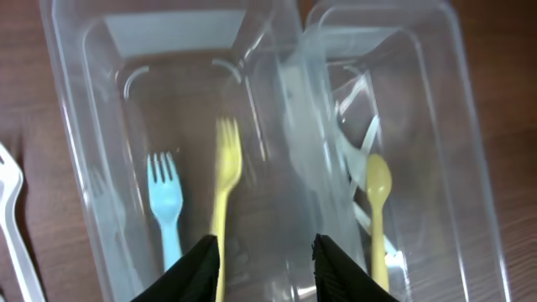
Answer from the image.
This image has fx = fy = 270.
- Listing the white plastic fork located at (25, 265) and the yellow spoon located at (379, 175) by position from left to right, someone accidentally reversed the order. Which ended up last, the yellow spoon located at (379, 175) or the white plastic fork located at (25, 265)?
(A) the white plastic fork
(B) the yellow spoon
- (A) the white plastic fork
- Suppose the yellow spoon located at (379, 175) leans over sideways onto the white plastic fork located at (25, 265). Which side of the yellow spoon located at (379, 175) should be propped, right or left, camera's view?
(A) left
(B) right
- (A) left
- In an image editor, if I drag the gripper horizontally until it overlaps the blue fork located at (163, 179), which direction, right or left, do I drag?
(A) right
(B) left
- (B) left
